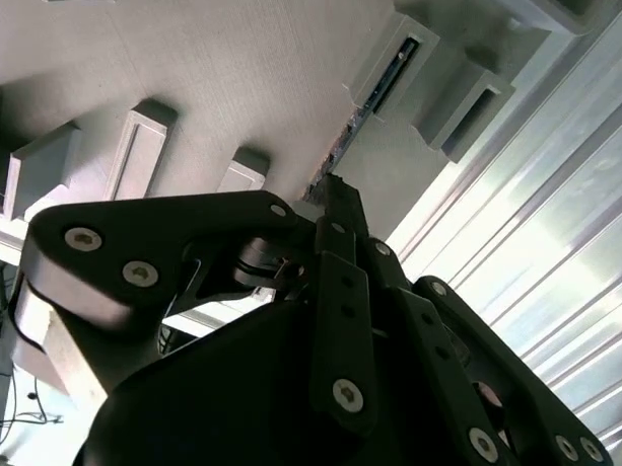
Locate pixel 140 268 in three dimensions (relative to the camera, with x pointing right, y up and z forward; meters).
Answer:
(-0.033, -0.007, 0.077)

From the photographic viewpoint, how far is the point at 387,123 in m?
0.18

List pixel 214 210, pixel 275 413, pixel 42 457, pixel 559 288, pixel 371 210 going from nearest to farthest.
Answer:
pixel 275 413 → pixel 214 210 → pixel 371 210 → pixel 559 288 → pixel 42 457

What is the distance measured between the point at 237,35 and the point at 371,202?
9.7 cm

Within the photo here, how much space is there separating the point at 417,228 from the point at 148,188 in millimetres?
140

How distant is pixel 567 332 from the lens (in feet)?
0.84

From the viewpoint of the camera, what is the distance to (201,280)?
0.10 m

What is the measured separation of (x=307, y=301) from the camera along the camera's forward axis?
9.3 centimetres

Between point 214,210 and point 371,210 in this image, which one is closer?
point 214,210

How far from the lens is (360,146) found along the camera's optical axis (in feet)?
0.61

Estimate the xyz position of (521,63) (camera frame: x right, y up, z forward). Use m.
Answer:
(0.088, 0.071, 0.167)

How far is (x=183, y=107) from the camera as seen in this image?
0.18 metres

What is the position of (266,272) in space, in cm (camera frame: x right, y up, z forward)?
(-1.3, -1.2, 11.9)

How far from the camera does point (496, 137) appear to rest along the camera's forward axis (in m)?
0.19

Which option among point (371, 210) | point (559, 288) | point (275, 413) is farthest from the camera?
point (559, 288)

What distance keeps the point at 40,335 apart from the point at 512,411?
0.350 feet

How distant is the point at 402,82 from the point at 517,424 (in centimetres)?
11.5

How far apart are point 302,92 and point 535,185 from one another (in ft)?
0.41

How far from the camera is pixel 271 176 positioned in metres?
0.20

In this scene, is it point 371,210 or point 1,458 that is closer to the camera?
point 371,210

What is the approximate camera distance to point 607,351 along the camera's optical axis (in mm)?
265

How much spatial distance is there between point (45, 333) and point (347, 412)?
59 mm

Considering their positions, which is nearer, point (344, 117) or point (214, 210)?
point (214, 210)
